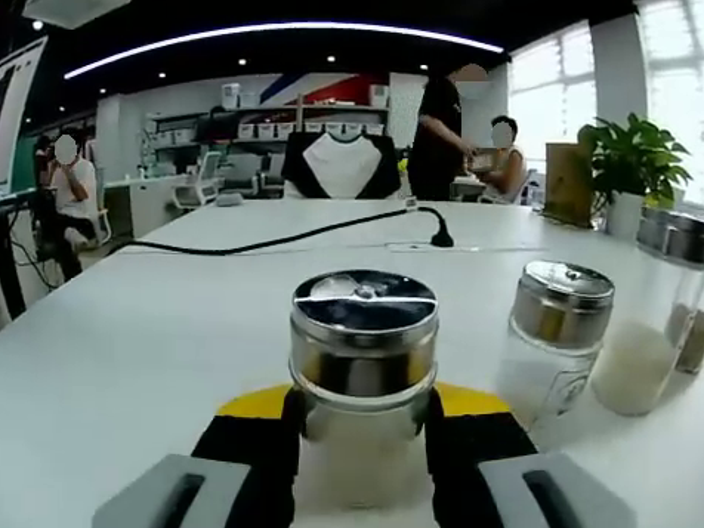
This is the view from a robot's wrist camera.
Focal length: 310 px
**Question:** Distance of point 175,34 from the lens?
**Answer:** 2.64 meters

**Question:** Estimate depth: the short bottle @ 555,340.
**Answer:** 0.09 meters

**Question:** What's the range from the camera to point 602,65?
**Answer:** 1.65 meters

